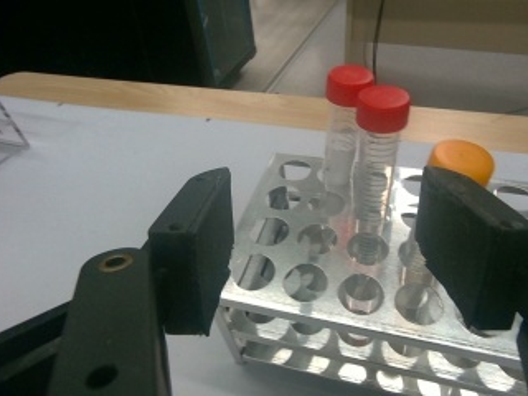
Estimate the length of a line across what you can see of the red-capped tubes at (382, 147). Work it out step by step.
Actual size ≈ 6.7 cm
Endpoints: (380, 235), (384, 87)
Apparent size = √((384 − 380)² + (235 − 87)²) = 148 px
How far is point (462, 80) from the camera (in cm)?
182.6
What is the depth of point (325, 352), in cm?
15.9
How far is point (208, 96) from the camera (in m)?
0.47
